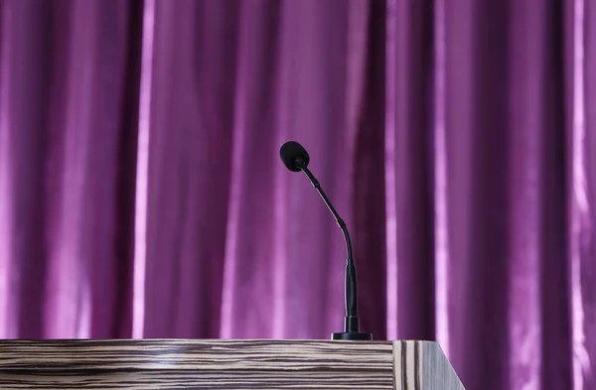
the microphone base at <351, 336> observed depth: 1.50 meters
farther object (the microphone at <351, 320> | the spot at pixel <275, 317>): the spot at pixel <275, 317>
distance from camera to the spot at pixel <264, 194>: 2.15 meters
